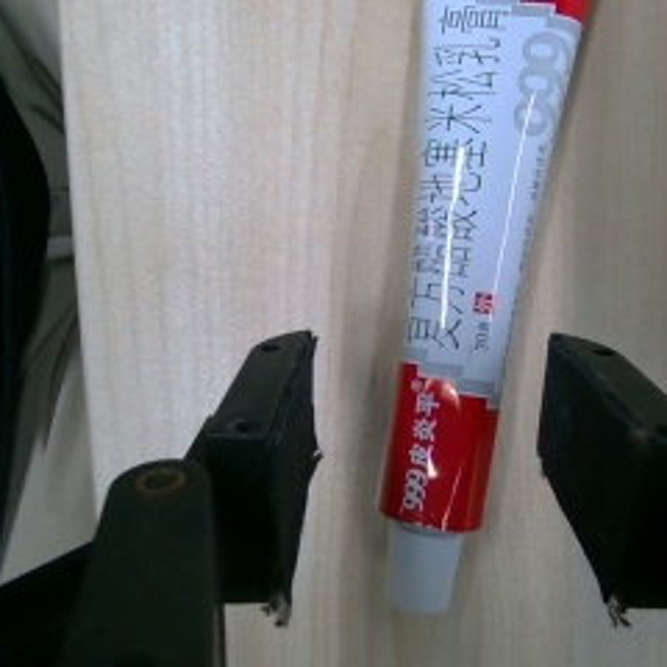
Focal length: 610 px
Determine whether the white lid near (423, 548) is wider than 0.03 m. no
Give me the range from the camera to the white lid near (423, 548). 11.6 cm
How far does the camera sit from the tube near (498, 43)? 11.4 cm
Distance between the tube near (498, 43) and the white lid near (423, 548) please 9.7 cm
